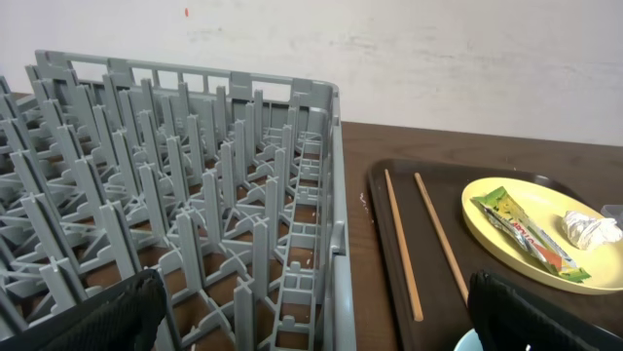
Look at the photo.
Question: Is it a move to the right to line the TCP up with the thin wooden chopstick at <416, 307>?
1: No
2: Yes
Answer: 2

Question: Project the fingertip-to-thin wooden chopstick at <416, 307> vector onto the approach axis: how long is it?
1: 0.125m
2: 0.243m
3: 0.471m
4: 0.916m
Answer: 1

